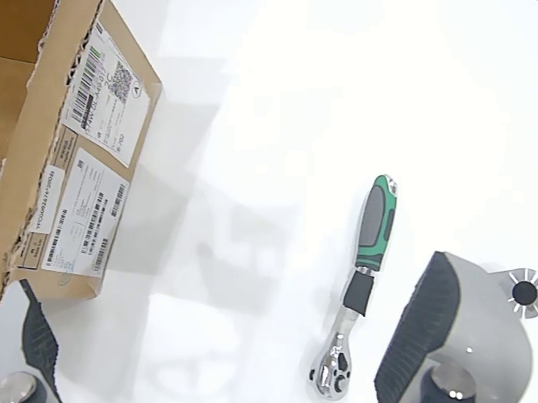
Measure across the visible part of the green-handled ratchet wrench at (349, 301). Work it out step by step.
Actual size: about 20.2 cm
Edges: (323, 397), (385, 175)
Size in the image = sqrt((385 - 323)^2 + (397 - 175)^2) = 230 px
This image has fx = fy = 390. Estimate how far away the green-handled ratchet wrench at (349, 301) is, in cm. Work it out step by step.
Depth = focal length * actual size / size in the image = 390 * 20.2 / 230 = 34.3 cm
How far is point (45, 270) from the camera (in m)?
0.297
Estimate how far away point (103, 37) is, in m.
0.282
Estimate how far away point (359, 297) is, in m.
0.338
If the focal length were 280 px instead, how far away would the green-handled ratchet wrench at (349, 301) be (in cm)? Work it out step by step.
Depth = focal length * actual size / size in the image = 280 * 20.2 / 230 = 24.6 cm
